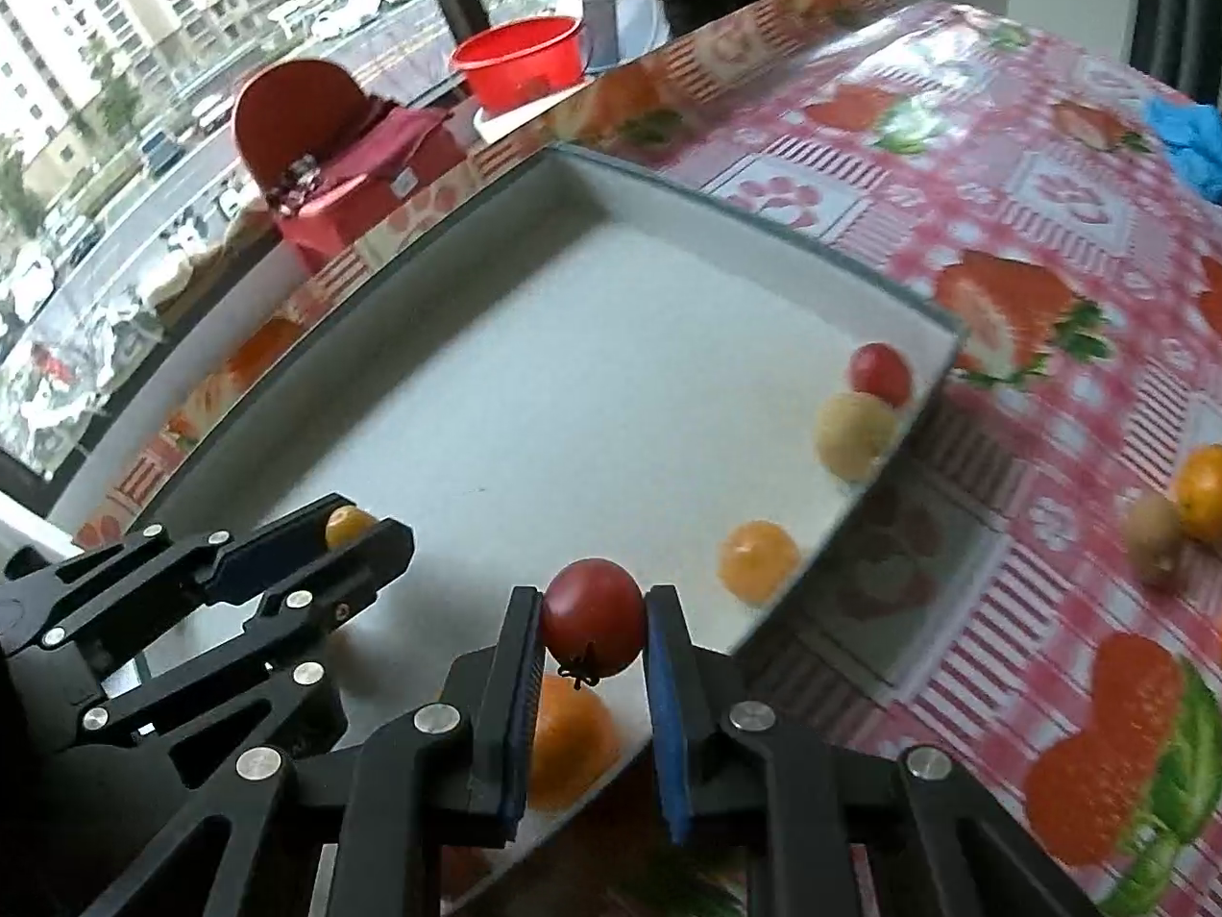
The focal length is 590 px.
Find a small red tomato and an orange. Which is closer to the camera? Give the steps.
Small red tomato: pixel (591, 609), depth ≈ 10.5 cm
Orange: pixel (574, 749), depth ≈ 12.9 cm
Depths: 10.5 < 12.9
Closer: small red tomato
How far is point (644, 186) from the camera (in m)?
0.232
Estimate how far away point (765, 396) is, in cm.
19.7
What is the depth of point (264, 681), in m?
0.104
